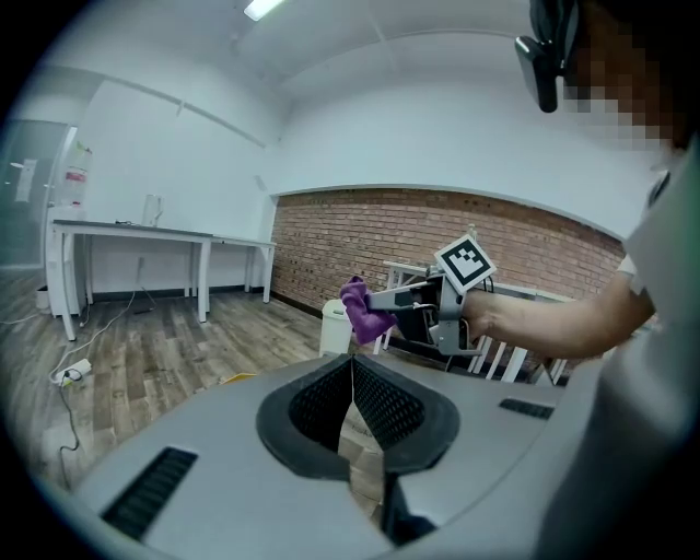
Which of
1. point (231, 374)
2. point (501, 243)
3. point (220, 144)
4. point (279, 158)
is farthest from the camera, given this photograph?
point (279, 158)

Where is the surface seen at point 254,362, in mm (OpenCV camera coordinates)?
(-610, 552, 885)

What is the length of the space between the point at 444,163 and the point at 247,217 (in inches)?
89.93

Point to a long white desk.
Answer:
(131, 232)

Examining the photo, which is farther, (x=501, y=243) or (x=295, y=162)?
(x=295, y=162)

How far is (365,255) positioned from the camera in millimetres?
1562

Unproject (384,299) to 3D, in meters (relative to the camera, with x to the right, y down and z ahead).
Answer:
(0.048, 0.034, 0.232)

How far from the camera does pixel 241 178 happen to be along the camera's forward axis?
1687mm

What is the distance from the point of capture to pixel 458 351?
0.594 feet

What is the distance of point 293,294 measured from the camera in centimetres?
200.2

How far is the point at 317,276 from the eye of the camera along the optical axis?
5.986 feet

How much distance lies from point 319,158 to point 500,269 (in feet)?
7.00

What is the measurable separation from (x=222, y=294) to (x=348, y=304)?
7.499 feet

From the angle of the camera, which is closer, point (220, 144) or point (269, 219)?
point (220, 144)

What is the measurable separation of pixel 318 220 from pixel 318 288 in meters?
0.78

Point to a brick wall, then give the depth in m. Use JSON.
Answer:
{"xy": [372, 247], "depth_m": 1.530}

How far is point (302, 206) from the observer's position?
193.5 cm

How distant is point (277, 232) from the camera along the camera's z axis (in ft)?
7.07

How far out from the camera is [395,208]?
142.3cm
